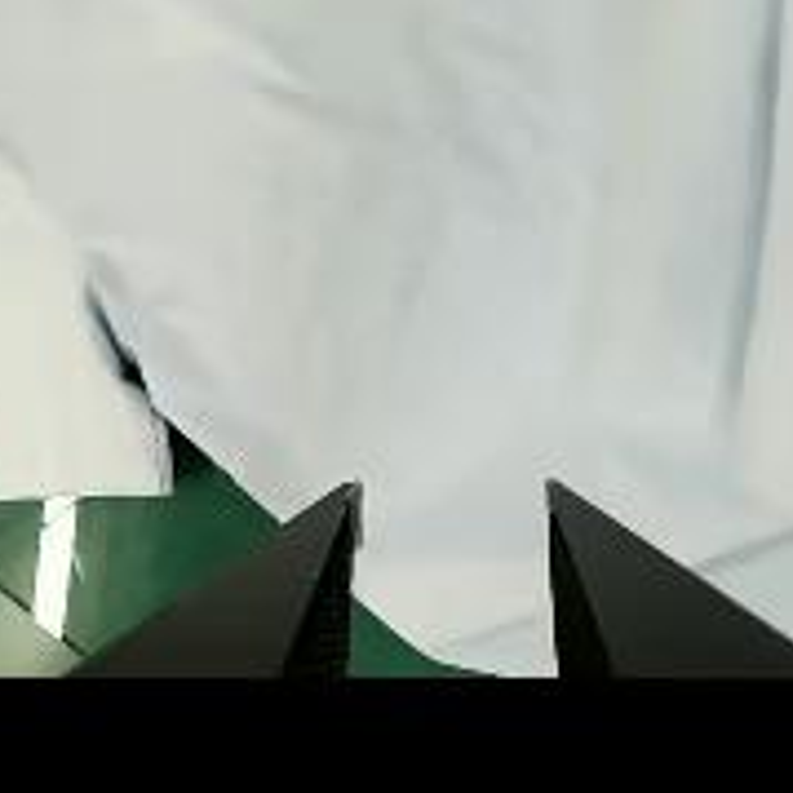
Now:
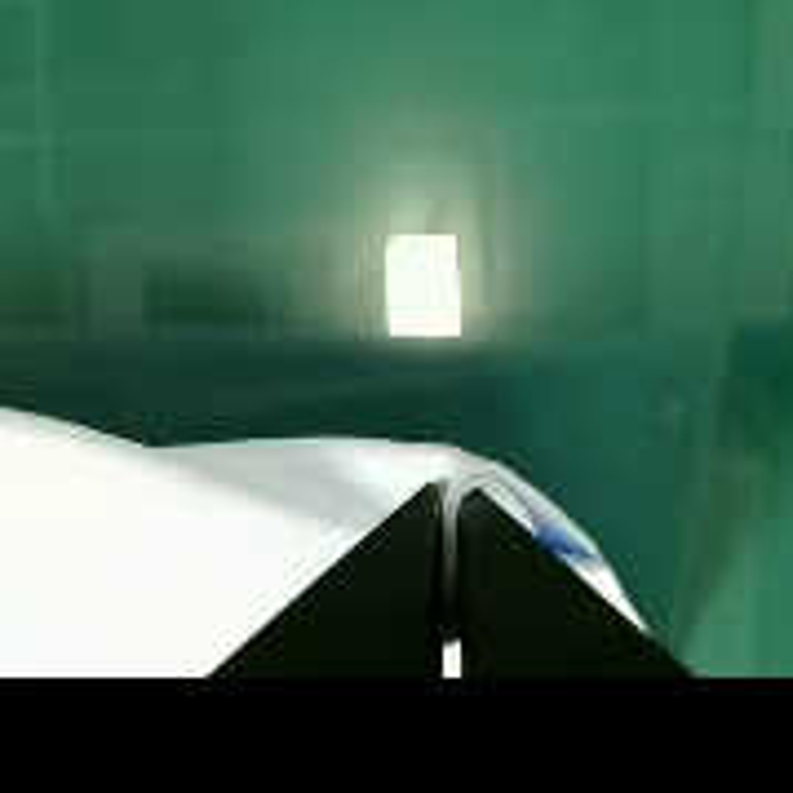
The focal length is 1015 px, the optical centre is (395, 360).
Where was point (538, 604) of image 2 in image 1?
on the gripper
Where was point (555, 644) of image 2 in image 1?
on the gripper
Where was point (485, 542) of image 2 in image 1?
on the gripper
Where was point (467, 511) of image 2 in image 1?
on the gripper
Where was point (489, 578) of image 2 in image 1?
on the gripper
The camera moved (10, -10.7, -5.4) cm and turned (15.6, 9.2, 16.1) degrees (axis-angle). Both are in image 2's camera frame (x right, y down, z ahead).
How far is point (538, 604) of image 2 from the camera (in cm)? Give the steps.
Match in image 1: it moves with the camera, so can't triangulate
Depth by eye ~ 12.2 cm
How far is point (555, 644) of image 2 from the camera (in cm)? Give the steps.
Match in image 1: it moves with the camera, so can't triangulate
Depth by eye ~ 11.2 cm
